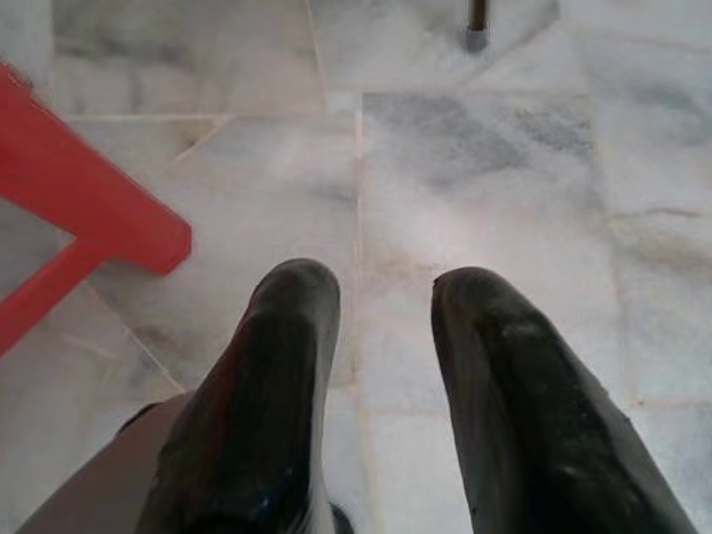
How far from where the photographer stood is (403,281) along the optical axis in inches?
23.32

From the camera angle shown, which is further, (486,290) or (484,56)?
(484,56)

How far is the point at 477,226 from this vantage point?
0.611 meters

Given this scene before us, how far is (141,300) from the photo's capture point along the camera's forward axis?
58.6 cm

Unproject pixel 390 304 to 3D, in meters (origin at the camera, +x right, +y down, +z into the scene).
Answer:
(0.036, 0.039, 0.585)

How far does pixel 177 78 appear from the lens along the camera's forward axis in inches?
26.09

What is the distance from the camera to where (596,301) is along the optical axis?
591 millimetres

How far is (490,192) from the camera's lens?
62.2cm

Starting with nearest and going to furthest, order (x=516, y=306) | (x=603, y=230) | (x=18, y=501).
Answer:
(x=516, y=306) < (x=18, y=501) < (x=603, y=230)

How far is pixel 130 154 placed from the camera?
63.2 cm

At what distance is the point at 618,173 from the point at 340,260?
0.335 m

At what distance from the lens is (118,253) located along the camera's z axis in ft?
1.656

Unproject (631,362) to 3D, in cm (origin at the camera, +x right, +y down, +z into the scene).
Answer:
(28.6, 9.9, 57.4)

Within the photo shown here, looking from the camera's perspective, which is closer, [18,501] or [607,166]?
[18,501]

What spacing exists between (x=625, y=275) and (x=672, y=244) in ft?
0.226

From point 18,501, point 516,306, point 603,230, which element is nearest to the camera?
point 516,306

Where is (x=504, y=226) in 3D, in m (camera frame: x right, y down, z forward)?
(0.163, -0.045, 0.611)

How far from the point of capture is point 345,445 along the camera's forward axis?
54.6cm

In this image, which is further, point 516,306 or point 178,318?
point 178,318

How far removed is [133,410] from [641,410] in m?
0.512

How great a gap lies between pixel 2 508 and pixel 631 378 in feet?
2.074

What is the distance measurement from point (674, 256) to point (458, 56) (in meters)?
0.338

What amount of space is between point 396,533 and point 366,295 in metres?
0.232
